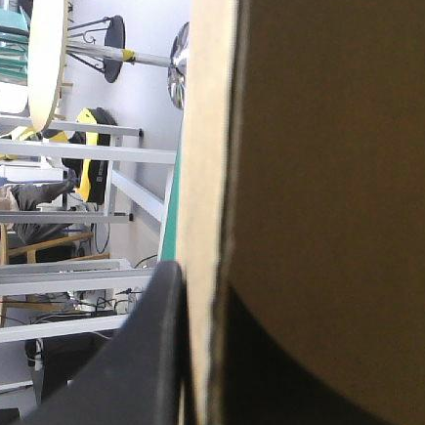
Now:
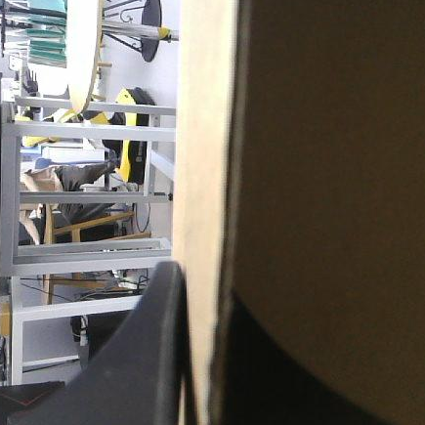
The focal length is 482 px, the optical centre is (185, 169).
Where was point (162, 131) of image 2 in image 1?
[124, 151]
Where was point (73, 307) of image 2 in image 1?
[28, 330]
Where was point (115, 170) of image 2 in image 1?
[74, 189]
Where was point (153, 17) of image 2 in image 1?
[117, 39]
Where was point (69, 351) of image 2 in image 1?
[23, 376]
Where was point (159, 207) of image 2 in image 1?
[119, 228]
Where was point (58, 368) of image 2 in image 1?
[10, 395]
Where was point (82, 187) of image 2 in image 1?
[39, 206]
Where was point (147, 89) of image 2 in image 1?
[108, 109]
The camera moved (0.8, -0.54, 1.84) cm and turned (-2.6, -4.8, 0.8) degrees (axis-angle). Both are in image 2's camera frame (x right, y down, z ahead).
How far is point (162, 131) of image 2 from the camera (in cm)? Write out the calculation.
In image 1: (124, 151)
Lens distortion: small
Without the rotation = (124, 151) rotated by (2.6, 4.8, -0.8) degrees = (164, 130)
Disparity in x = 164 - 162 = 2 px, too small to triangulate
Depth ~ 172.4 cm
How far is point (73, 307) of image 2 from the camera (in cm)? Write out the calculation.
In image 1: (28, 330)
Lens distortion: small
Without the rotation = (28, 330) rotated by (2.6, 4.8, -0.8) degrees = (75, 304)
Disparity in y = 304 - 307 = -3 px, too small to triangulate
Depth ~ 178.9 cm
